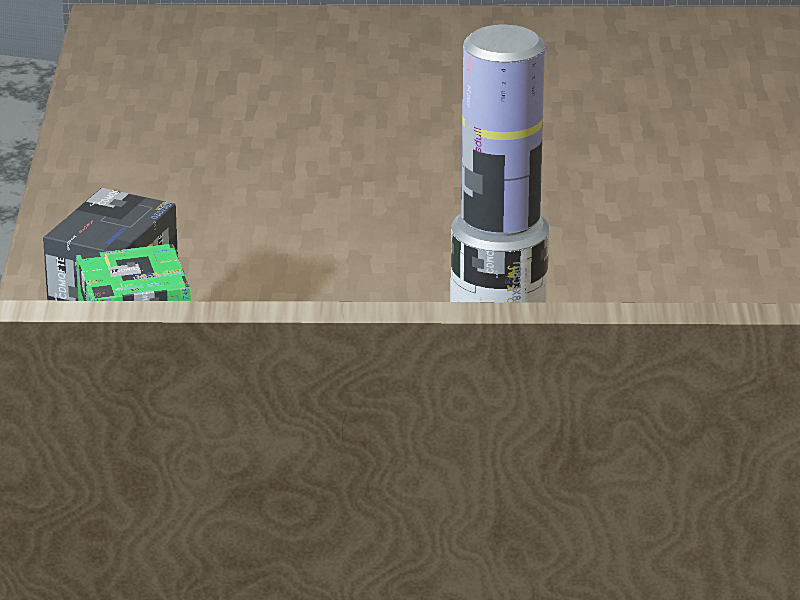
Query: Determine whether point <227, 145> is positioned farther from the camera than the can at <502, 129>. Answer yes or no.
Result: Yes.
Query: Which of these is closer to the viewer: point <536, 289> or point <33, 243>?
Result: Point <536, 289>.
Query: how far away is point <585, 61> from the camera in this shot
Answer in feet. Roughly is fine.
Result: 10 feet.
Query: Point <464, 221> is less than 4 feet from camera, true? Answer yes or no.
Result: No.
Query: What is the depth value of point <109, 213>? Answer in feet. Roughly is fine.
Result: 7 feet.
Query: Depth reading at point <706, 69>? Answer in feet. Roughly is fine.
Result: 10 feet.
